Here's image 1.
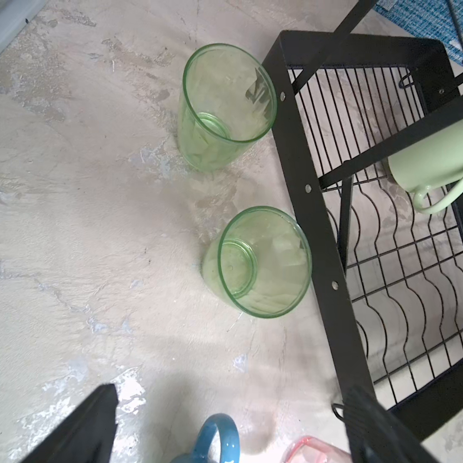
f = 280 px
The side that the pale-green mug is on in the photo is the right.
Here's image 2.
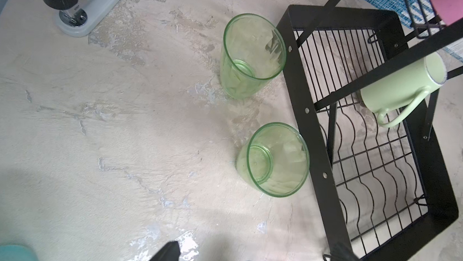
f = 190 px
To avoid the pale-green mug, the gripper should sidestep left.
